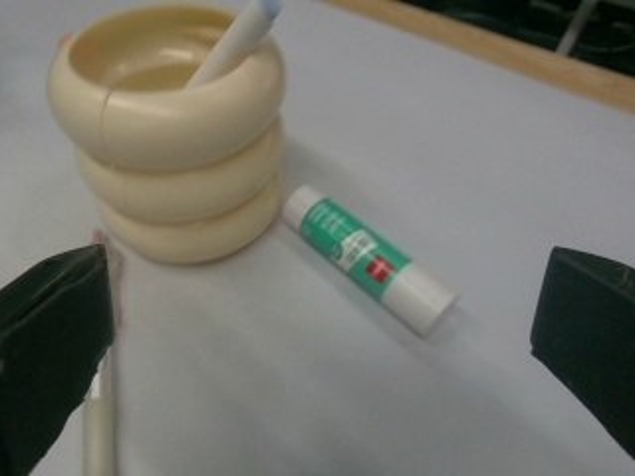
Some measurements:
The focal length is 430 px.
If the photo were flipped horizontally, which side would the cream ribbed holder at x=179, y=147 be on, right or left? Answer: Right
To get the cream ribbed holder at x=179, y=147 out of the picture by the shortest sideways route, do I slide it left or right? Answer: Left
